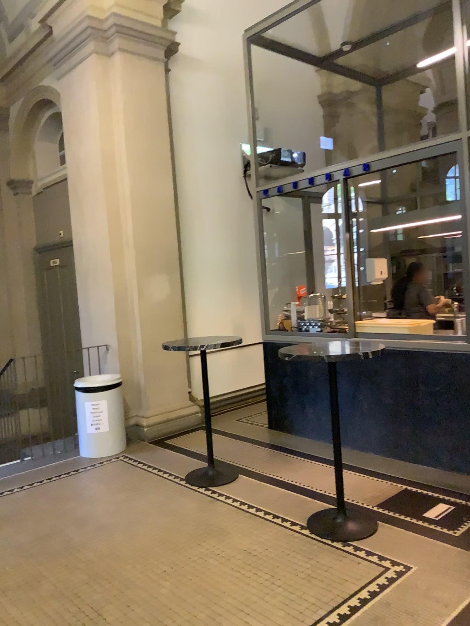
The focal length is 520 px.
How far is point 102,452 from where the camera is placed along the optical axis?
15.6 ft

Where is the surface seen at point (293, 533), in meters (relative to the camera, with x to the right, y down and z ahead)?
(0.36, 1.37, 3.15)

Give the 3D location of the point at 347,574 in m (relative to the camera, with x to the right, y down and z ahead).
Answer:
(0.59, 1.38, 2.69)

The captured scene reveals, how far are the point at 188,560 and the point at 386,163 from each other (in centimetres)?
322

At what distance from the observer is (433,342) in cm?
407

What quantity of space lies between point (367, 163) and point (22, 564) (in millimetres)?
3797

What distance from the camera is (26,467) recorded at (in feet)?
15.1

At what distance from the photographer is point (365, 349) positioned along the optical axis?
4.51 meters

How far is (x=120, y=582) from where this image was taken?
277cm

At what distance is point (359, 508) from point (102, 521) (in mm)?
1711

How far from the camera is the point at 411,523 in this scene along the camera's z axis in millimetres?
3186

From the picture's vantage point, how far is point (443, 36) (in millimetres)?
4277

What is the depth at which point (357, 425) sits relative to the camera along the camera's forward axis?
15.2 ft

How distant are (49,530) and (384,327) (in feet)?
9.89

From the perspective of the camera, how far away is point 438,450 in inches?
159

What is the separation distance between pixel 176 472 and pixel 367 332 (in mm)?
2002

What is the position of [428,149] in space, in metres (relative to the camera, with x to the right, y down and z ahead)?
(1.48, -1.20, 3.97)

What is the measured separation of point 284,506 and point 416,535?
88 centimetres
